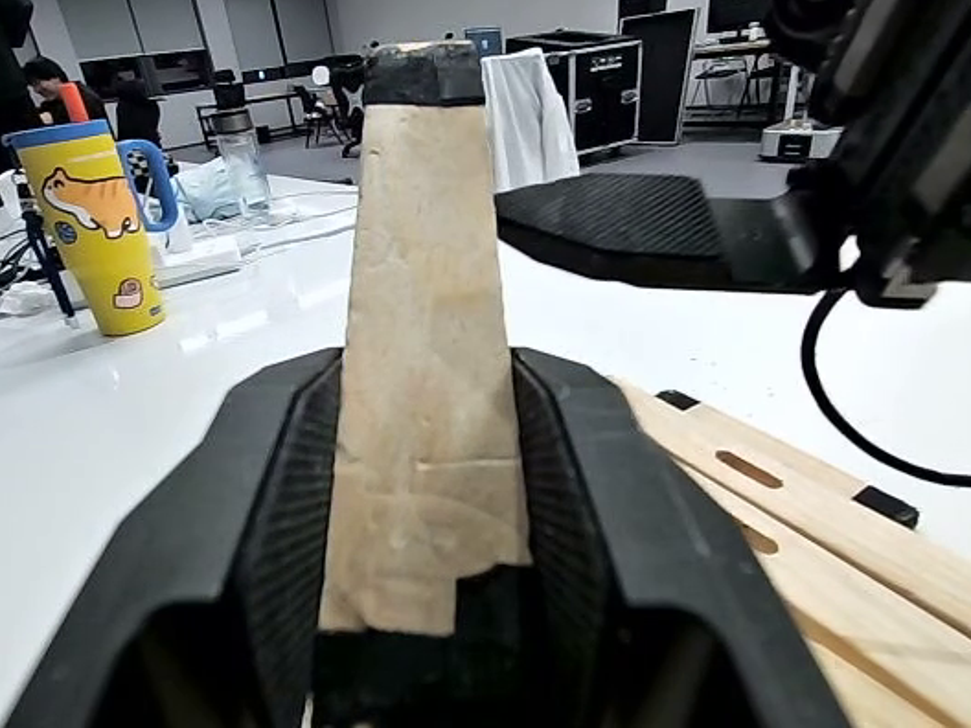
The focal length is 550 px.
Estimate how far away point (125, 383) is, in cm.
48.5
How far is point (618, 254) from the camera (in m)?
0.138
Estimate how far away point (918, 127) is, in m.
0.113
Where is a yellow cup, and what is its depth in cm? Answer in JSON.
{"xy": [74, 166], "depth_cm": 51.7}
